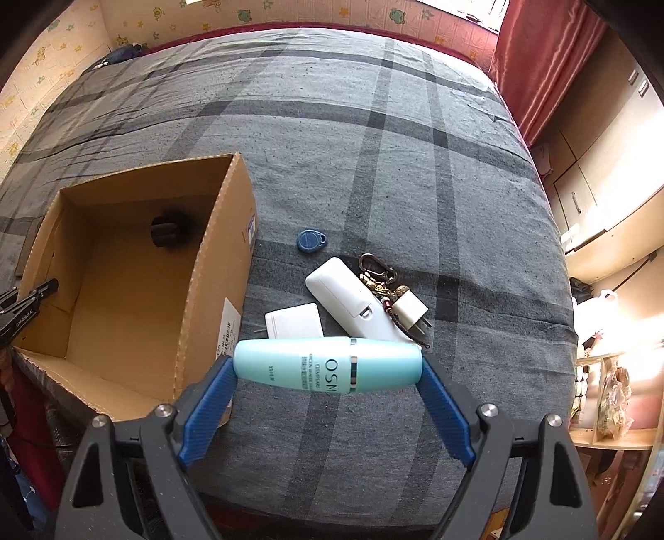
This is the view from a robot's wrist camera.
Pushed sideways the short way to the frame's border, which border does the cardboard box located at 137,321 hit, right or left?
left
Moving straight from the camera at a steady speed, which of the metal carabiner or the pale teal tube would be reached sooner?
the pale teal tube
